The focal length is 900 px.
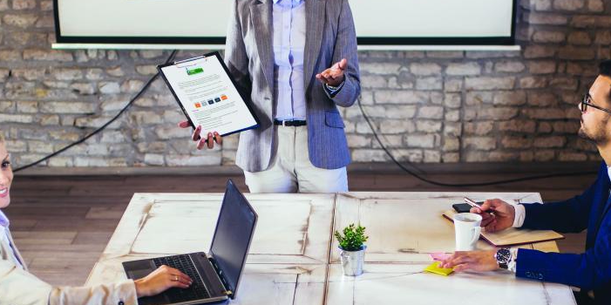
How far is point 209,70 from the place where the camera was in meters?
3.32

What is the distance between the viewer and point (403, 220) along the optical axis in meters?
2.95

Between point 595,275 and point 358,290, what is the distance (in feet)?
2.17

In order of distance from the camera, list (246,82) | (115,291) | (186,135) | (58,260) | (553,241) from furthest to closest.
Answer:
(186,135)
(58,260)
(246,82)
(553,241)
(115,291)

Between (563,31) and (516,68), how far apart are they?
0.34 metres

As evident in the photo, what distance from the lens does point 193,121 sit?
3.30 m

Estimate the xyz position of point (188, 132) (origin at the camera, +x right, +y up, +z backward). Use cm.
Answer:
(-69, 12, -533)

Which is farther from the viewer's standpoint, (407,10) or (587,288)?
(407,10)

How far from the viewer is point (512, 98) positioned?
530cm

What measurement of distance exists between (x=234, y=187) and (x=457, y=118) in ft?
9.63

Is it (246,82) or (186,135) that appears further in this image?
(186,135)

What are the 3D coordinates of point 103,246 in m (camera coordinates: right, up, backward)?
(-1.02, -0.47, -4.57)

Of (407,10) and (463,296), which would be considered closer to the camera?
(463,296)

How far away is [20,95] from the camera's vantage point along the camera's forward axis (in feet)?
17.8

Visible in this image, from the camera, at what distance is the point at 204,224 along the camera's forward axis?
117 inches

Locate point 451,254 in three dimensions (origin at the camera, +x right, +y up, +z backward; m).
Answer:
(0.43, -0.30, -2.67)

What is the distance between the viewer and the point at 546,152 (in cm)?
542

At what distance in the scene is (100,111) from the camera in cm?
547

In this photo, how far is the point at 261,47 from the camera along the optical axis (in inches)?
132

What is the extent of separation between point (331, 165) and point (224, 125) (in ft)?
1.39

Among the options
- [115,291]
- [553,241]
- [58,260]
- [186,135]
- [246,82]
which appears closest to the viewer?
[115,291]

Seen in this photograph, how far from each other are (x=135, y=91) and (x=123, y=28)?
40 cm

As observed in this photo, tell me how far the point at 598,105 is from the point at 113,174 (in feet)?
11.7
